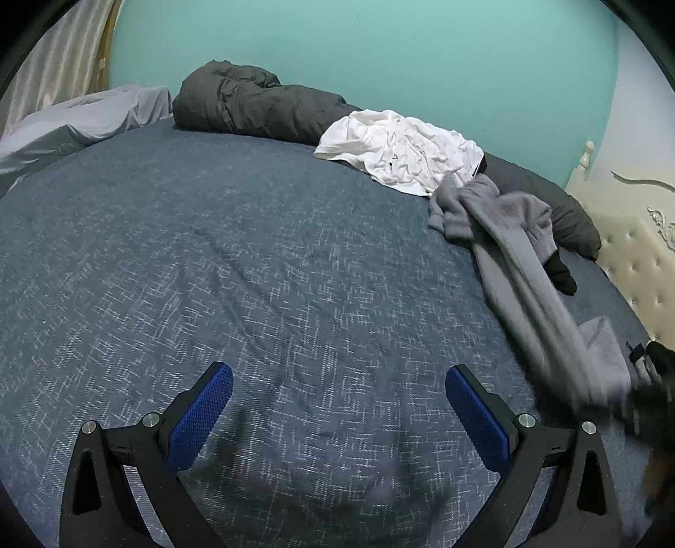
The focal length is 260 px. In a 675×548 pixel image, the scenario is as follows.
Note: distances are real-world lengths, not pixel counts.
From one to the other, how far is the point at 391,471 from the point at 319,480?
0.050 m

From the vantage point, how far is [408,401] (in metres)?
0.184

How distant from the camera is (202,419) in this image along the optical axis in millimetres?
77

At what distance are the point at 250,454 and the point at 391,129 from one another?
0.787m

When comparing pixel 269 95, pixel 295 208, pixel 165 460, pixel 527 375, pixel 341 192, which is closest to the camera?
pixel 165 460

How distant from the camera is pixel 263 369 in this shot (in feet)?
0.562

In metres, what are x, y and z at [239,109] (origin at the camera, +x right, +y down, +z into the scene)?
(-0.292, -0.521, 0.589)

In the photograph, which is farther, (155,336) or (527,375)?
(527,375)

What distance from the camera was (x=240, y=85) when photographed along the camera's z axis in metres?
0.593

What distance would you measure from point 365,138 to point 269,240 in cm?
48.9

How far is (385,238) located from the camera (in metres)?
0.359

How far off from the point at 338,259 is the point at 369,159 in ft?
1.406

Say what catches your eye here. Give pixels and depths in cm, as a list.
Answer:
- dark grey duvet [253, 106]: 58.9 cm

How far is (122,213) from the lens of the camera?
24.5 cm

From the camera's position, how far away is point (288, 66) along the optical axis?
797 mm

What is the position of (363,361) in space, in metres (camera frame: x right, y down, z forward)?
(0.019, 0.060, 0.200)

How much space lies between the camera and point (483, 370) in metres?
0.223

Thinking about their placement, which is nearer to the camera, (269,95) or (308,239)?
(308,239)
